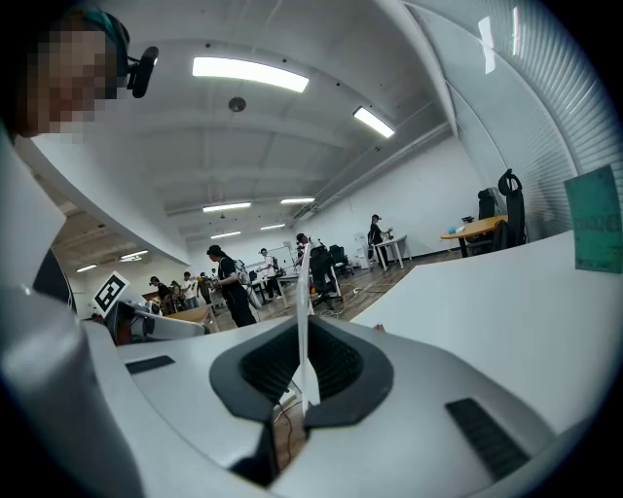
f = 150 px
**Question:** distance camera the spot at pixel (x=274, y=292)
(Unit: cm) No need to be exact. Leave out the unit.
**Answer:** 523

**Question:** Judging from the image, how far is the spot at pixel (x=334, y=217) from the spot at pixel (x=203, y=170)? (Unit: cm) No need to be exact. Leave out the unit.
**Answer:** 490

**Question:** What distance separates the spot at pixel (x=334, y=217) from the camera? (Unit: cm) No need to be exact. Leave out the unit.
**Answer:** 612

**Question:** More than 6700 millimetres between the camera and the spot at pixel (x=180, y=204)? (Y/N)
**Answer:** N.

